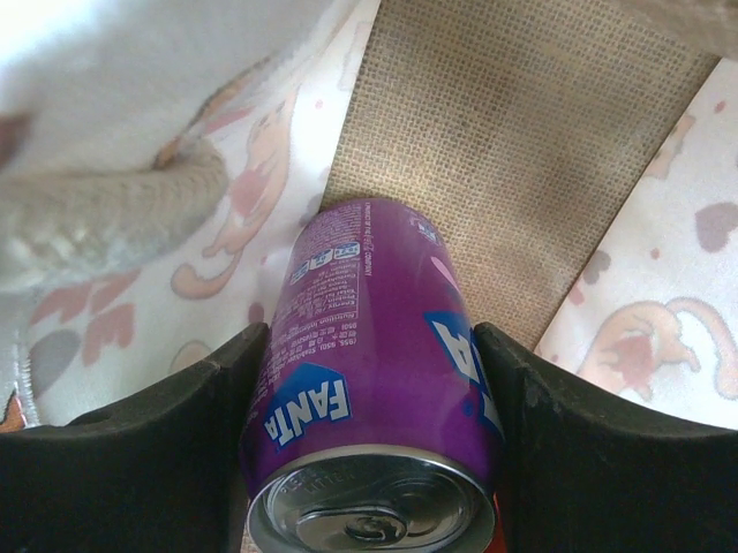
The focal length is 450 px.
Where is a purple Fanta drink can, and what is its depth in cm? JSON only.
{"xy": [373, 438], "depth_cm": 8.6}
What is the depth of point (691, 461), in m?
0.047
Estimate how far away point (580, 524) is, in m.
0.072
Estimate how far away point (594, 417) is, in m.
0.072
